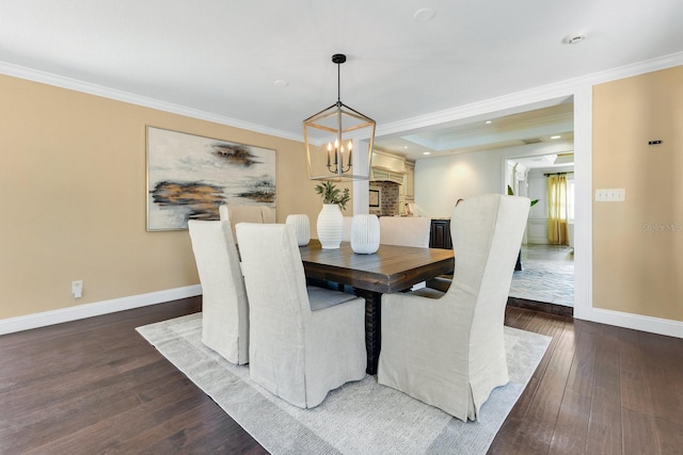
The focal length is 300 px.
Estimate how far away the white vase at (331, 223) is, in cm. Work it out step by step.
Edge pixels: (329, 204), (329, 249)
Physical span ≈ 35.5 cm
Apparent span = 249 - 204 = 45 px
Depth = focal length * physical span / apparent span = 300 * 35.5 / 45 = 236.7 cm
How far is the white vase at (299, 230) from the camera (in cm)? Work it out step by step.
Edge pixels: (300, 213), (300, 246)
Physical span ≈ 27.9 cm
Apparent span = 246 - 213 = 33 px
Depth = focal length * physical span / apparent span = 300 * 27.9 / 33 = 253.6 cm
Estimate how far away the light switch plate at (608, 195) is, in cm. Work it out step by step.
Edge pixels: (594, 195), (625, 194)
Physical span ≈ 28.0 cm
Apparent span = sqrt((625 - 594)^2 + (195 - 194)^2) = 31 px
Depth = focal length * physical span / apparent span = 300 * 28.0 / 31 = 271.0 cm
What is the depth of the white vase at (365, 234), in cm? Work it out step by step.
Edge pixels: (365, 214), (365, 254)
Physical span ≈ 28.0 cm
Apparent span = 254 - 214 = 40 px
Depth = focal length * physical span / apparent span = 300 * 28.0 / 40 = 210.0 cm
